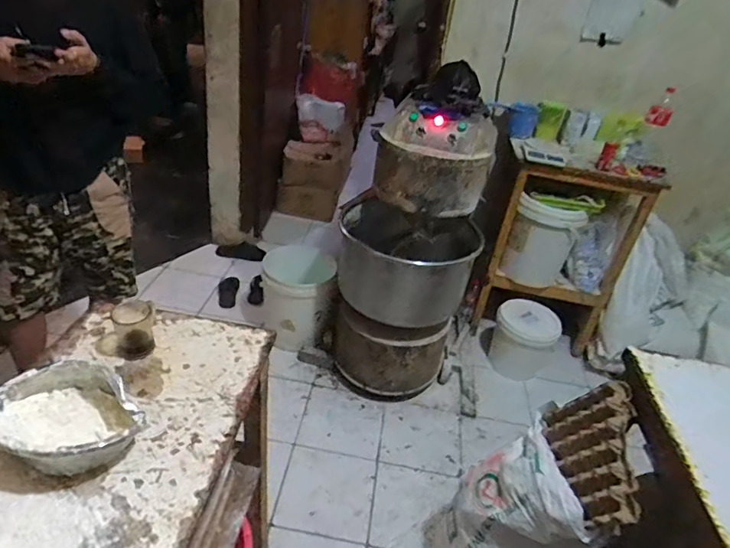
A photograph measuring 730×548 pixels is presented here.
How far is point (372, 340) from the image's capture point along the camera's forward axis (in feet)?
5.84

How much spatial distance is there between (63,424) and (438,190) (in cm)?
120.3

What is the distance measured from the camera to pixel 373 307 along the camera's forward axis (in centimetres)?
187.6

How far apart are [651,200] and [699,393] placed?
917 mm

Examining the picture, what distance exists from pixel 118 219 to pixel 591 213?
5.474 feet

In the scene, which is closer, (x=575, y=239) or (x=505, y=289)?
(x=575, y=239)

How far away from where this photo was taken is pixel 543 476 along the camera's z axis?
3.581ft

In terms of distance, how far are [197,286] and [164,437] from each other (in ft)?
5.62

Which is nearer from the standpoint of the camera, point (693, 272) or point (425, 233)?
point (425, 233)

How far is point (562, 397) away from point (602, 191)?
0.83m

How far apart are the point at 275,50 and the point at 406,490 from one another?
217.9cm

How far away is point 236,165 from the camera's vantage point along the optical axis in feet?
8.03

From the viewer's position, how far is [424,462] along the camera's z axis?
5.642 feet

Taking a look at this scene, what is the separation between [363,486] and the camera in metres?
1.63

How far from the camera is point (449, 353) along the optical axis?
210.2 cm

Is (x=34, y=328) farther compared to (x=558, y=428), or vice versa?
(x=34, y=328)

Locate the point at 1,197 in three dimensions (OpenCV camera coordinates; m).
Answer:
(-0.948, -0.201, 1.289)

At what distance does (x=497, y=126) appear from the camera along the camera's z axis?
2.06m

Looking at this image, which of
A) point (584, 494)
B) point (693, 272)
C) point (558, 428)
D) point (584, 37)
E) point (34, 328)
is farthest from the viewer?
point (693, 272)

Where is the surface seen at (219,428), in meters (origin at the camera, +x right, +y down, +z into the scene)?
(-0.242, 0.259, 0.825)

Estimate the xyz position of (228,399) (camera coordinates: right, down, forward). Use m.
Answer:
(-0.242, 0.223, 0.877)

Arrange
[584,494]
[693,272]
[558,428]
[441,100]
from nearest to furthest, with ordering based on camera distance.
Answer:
1. [584,494]
2. [558,428]
3. [441,100]
4. [693,272]

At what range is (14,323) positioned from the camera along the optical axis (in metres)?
1.45
